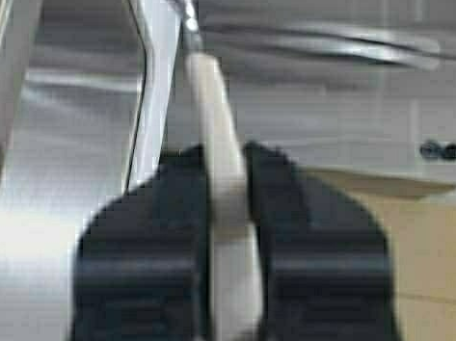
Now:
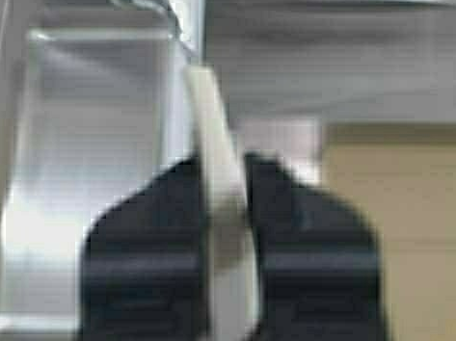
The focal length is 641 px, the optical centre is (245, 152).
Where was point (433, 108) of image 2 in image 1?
[387, 163]
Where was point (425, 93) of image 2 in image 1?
[381, 148]
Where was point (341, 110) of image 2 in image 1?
[298, 155]
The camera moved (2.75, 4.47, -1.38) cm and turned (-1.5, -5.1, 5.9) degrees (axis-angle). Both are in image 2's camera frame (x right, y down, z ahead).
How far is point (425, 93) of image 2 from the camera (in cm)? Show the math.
Same point in image 1: (381, 148)
Lens distortion: small
Corrected for the turn = (381, 148) rotated by (1.5, 5.1, -5.9) degrees = (440, 114)
Shift in y = 114 − 93 = 21 px
Pixels from centre = 114 − 152 = -38 px
Depth = (focal length × move down − pixels from centre × move ahead) ÷ shift = (641 × 4.47 − (-38) × (-1.38)) ÷ 21 = (2865.27 − 52.44) ÷ 21 = 2812.83 ÷ 21 = 133.9 cm
